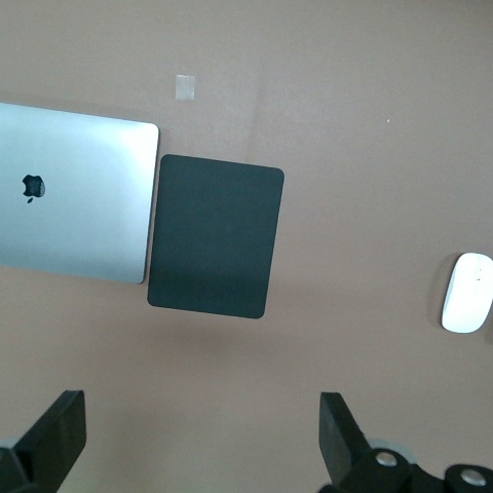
Question: How much more must the gripper move forward for its fingers to be level with the silver laptop @ (38,189)? Answer in centimetres.
Answer: Approx. 35.9 centimetres

Question: need to line the fingers up with the silver laptop @ (38,189), which way, left or right?
Answer: Left

Question: To aim straight at the silver laptop @ (38,189), how far up or down in the gripper's frame should the gripper travel? Answer in centimetres.
Answer: Up: 11.1 centimetres

